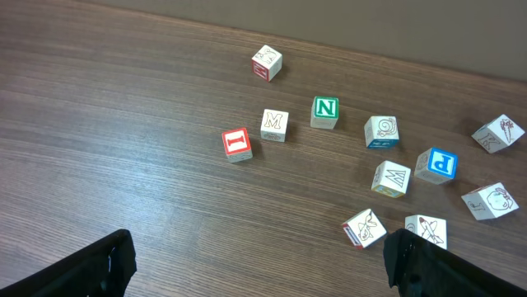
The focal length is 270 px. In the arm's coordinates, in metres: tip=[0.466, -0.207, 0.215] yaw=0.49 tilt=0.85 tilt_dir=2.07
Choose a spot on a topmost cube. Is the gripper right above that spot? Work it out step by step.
Topmost cube: at (266, 58)
Going straight down, the gripper lands at: (266, 254)
Gap right in the picture ≈ -0.001 m
Gap up in the picture ≈ 0.244 m
Picture right, in the arm's axes = (cos(yaw), sin(yaw)) = (cos(0.49), sin(0.49)) = (0.882, 0.471)
Picture up, in the arm's axes = (-sin(yaw), cos(yaw)) = (-0.471, 0.882)
Move = gap right × picture right + gap up × picture up = -0.001 × (0.882, 0.471) + 0.244 × (-0.471, 0.882) = (-0.116, 0.215) m
Goal = tip + move = (0.466, -0.207) + (-0.116, 0.215) = (0.350, 0.008) m
Distance to move = √((-0.116)² + 0.215²) = 0.244 m
Lined up (within 0.02 m)? 0.244 ≥ 0.02, so no
